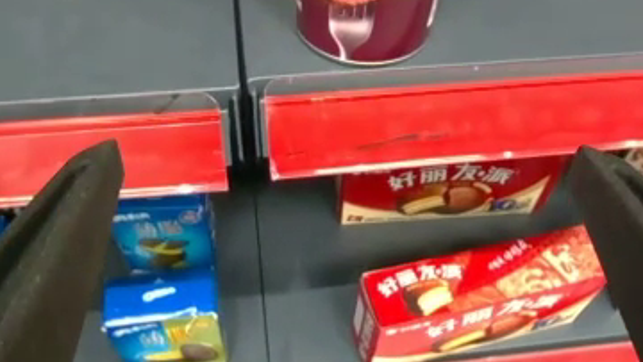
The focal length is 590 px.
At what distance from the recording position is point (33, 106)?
25.1 cm

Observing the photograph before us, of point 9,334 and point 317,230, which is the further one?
point 317,230

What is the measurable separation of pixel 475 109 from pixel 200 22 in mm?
137

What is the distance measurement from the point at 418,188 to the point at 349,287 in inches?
5.16

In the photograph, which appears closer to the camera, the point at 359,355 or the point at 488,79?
the point at 488,79

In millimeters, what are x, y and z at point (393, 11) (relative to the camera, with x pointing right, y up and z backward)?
(30, 70, -241)

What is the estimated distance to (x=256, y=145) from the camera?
0.27 metres

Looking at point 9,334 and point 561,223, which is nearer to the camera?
point 9,334

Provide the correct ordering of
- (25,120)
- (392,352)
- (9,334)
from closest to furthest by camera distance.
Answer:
(9,334) < (25,120) < (392,352)

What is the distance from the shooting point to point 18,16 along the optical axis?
0.28 meters

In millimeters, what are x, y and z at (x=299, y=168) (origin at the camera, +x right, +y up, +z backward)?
(-10, 6, -265)

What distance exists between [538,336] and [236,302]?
12.34 inches

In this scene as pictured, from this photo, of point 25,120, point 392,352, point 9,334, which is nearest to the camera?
point 9,334

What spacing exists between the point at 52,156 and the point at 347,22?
0.463 ft

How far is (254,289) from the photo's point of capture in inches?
24.44

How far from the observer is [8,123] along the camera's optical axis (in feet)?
0.82

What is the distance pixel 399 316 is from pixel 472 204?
21.5 centimetres

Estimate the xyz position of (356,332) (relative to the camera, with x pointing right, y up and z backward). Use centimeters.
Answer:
(3.4, -15.0, -57.7)

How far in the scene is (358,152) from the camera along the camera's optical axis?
10.49 inches

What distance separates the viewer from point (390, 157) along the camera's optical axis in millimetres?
269

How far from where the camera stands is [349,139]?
0.866 feet

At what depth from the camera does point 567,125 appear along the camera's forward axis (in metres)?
0.28
